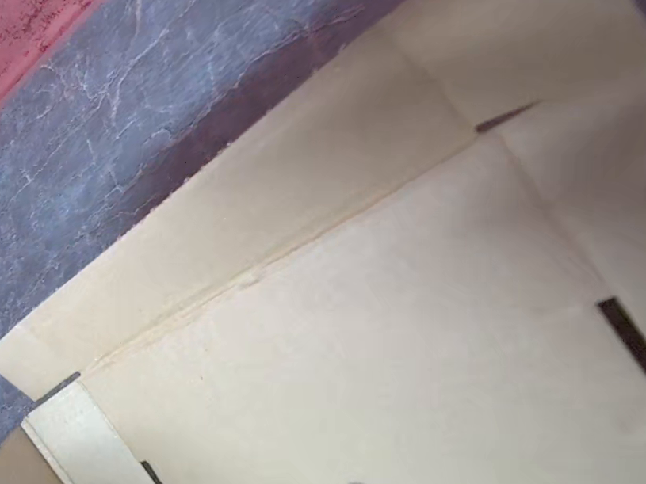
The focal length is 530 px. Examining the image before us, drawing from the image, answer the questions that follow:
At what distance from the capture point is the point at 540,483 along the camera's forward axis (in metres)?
0.190

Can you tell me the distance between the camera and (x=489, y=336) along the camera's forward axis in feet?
0.573

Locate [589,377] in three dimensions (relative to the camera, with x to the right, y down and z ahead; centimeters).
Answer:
(6.6, 3.3, 17.3)

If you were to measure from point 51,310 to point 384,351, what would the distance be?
0.134m

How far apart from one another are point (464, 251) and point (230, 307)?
0.077 m

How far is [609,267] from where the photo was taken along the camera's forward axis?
0.159 meters

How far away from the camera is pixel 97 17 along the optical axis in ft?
1.265

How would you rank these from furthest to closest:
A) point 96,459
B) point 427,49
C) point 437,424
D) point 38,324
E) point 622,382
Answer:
1. point 96,459
2. point 38,324
3. point 437,424
4. point 622,382
5. point 427,49

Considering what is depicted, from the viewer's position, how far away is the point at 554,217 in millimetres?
156

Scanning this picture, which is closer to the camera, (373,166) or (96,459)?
(373,166)

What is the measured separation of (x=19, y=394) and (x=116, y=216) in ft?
0.632

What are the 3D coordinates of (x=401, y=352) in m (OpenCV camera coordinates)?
(0.021, 0.032, 0.184)

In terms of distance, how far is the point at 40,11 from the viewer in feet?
1.353

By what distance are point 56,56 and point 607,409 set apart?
43.1 centimetres

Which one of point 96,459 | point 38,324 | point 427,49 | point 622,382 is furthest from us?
point 96,459

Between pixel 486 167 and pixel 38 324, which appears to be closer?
pixel 486 167

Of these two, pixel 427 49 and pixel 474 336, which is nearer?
pixel 427 49

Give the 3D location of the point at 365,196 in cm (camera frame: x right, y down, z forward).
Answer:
(1.0, -1.3, 16.3)

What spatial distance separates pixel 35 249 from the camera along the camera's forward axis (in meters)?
0.419

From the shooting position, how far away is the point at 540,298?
0.546ft

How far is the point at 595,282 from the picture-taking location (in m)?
0.162

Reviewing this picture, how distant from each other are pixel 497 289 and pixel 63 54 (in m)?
0.393
